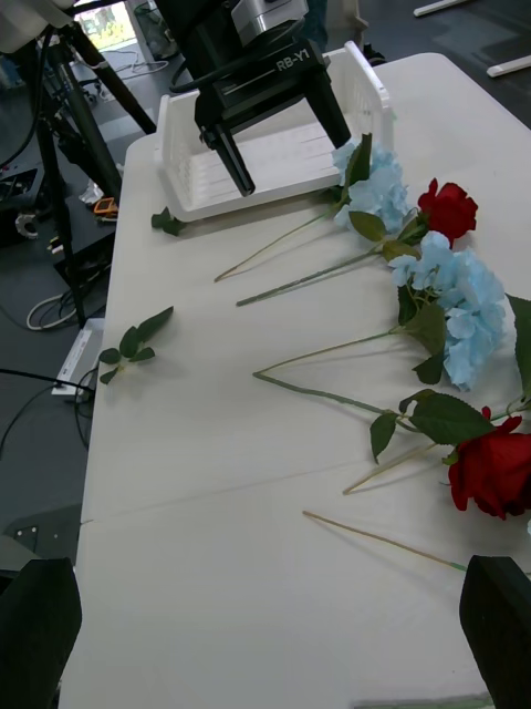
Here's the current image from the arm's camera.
(1) Which has the larger depth value, the spot at pixel (86, 59) or the spot at pixel (116, 312)?
Solution: The spot at pixel (86, 59), by depth.
(2) Which has the larger depth value, the spot at pixel (330, 265) or the spot at pixel (53, 109)?
Solution: The spot at pixel (53, 109), by depth.
(3) Which has the larger depth value, the spot at pixel (422, 309) or the spot at pixel (274, 626)?
Solution: The spot at pixel (422, 309), by depth.
(4) Tell me how far into the scene the spot at pixel (111, 418) sits, measured from the camera. (in centimeters)
Solution: Depth: 54.4 centimeters.
